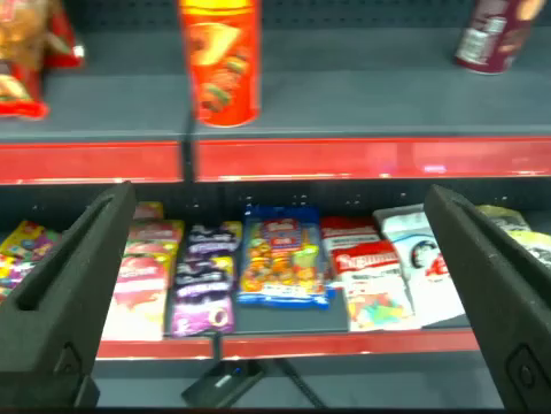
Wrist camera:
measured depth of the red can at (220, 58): 33 cm.
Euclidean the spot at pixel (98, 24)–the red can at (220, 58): 35 cm.
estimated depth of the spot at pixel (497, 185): 85 cm.
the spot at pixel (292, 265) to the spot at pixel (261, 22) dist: 42 cm.
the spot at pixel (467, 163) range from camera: 39 cm.
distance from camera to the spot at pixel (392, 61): 50 cm.
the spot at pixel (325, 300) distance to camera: 68 cm.
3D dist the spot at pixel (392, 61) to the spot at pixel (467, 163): 19 cm.
